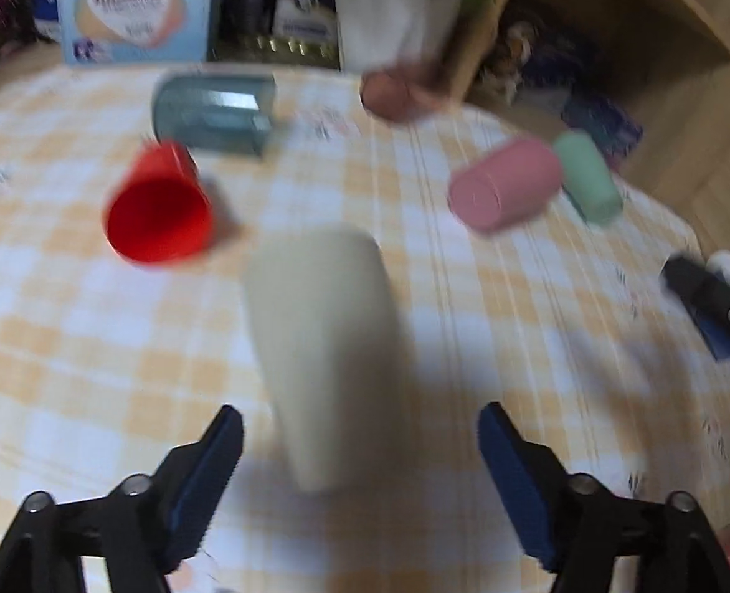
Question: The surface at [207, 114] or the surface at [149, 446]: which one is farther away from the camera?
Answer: the surface at [207, 114]

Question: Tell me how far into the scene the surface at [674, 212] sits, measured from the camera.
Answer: 556mm

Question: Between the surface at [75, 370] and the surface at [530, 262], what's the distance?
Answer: 343mm

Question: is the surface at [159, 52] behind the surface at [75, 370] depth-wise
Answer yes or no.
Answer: yes

